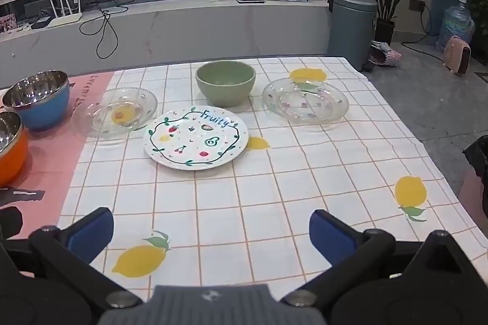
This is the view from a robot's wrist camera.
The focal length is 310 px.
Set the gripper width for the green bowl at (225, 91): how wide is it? It measures about 86 millimeters.
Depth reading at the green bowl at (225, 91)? It's about 459 millimeters away.
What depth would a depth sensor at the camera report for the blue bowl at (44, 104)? Somewhere near 425 millimeters.
